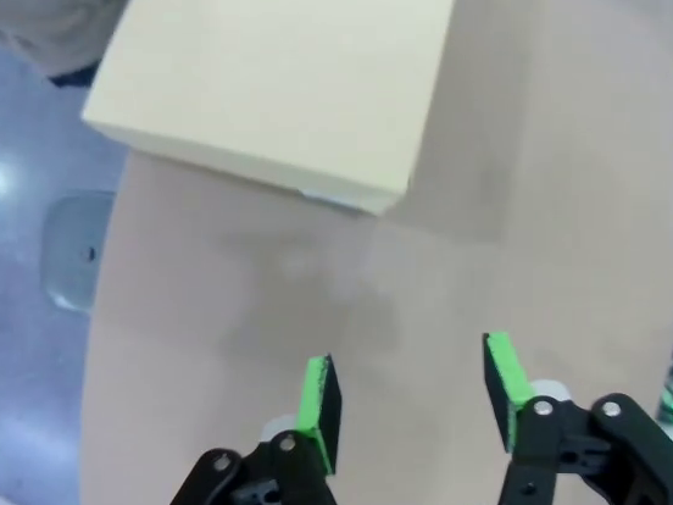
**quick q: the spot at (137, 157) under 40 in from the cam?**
Yes.

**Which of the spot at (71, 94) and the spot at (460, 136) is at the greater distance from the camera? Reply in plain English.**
The spot at (71, 94) is deeper.

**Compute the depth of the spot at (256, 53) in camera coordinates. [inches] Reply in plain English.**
10.0 in or so.

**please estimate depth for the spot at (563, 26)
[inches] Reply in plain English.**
Depth: 15.3 in.

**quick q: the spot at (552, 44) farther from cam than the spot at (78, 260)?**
No.

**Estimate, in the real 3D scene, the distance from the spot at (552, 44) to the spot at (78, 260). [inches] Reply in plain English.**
Looks like 36.7 in.

